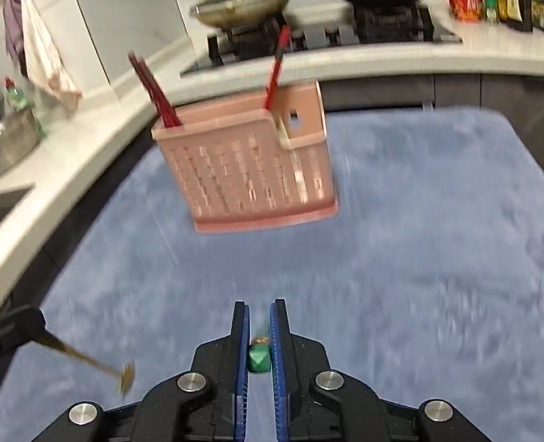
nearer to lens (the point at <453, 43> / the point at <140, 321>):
the point at <140, 321>
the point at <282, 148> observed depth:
14.2 in
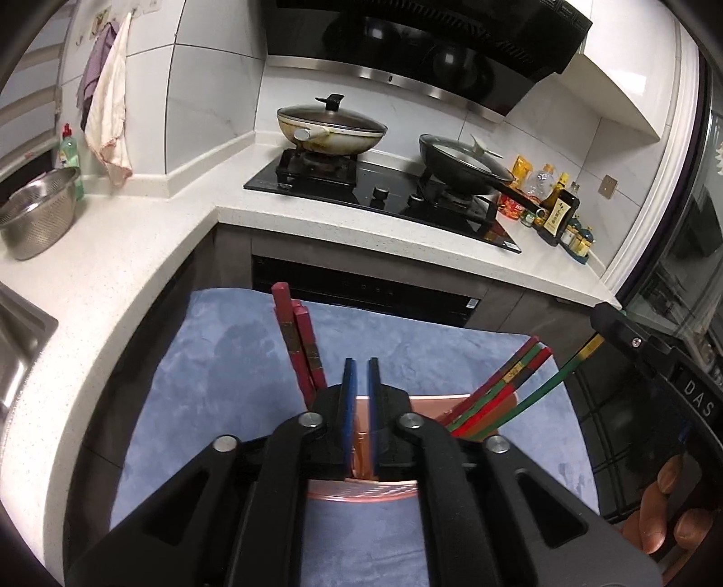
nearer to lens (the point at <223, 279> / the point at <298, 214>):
the point at <298, 214>
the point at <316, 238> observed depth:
22.2 in
